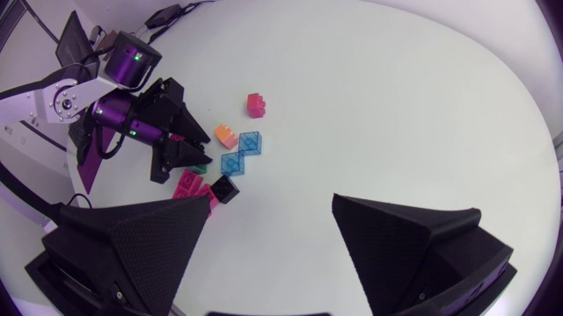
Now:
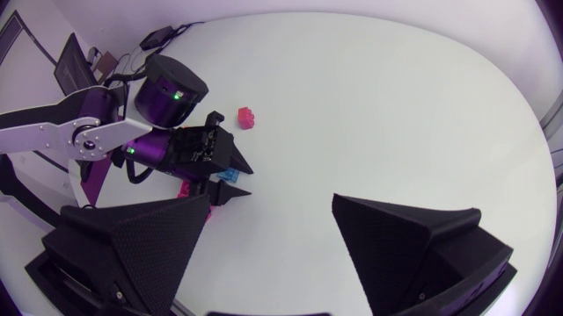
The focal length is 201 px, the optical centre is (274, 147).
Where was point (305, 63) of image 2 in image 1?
[322, 50]
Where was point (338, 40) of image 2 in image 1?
[357, 29]
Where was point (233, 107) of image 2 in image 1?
[243, 93]
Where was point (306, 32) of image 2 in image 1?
[323, 17]
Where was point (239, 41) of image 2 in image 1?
[250, 22]
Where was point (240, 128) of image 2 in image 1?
[249, 116]
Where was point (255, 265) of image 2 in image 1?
[256, 269]
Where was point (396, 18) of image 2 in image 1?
[417, 13]
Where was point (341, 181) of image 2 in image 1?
[356, 184]
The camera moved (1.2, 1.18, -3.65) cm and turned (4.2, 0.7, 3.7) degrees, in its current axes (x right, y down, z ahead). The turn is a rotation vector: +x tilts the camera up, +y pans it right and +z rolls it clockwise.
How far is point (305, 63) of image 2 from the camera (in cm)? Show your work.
In image 1: (322, 50)
Lens distortion: too large to triangulate
Depth ≈ 44.2 cm
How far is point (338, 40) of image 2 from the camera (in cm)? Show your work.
In image 1: (357, 29)
Lens distortion: too large to triangulate
Depth ≈ 45.5 cm
